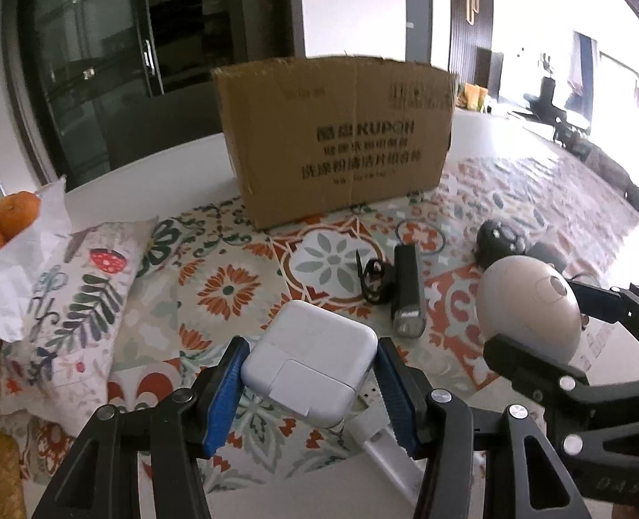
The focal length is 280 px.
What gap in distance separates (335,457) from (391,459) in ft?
0.106

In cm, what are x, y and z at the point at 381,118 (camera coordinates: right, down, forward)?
(5.8, -13.0, 22.7)

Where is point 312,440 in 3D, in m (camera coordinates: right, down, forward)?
(-0.003, 0.105, 0.137)

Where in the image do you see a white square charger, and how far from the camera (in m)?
(319, 350), 0.100 m

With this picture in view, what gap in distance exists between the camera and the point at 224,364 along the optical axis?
0.307 ft

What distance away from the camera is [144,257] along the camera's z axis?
254mm

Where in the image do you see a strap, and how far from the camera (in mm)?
[384,293], 194 mm

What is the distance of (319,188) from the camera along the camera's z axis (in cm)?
25.8

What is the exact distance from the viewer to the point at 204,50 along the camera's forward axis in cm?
214.3

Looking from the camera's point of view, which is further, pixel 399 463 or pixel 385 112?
pixel 385 112

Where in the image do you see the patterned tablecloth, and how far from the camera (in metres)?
[224, 292], 0.218 metres

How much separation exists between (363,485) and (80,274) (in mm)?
248

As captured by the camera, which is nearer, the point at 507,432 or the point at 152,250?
the point at 507,432

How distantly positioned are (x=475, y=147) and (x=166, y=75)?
3155 mm

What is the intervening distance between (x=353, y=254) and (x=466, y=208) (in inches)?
6.65

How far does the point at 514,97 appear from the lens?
2361 mm

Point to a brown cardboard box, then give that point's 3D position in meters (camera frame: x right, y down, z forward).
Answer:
[341,139], at (0.020, -0.107, 0.229)

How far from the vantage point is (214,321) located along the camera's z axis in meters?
0.197

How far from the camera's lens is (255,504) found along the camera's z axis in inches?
4.21

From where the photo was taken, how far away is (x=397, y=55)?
1227 millimetres

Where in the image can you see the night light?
[530, 310]

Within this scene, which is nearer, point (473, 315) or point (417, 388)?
point (417, 388)
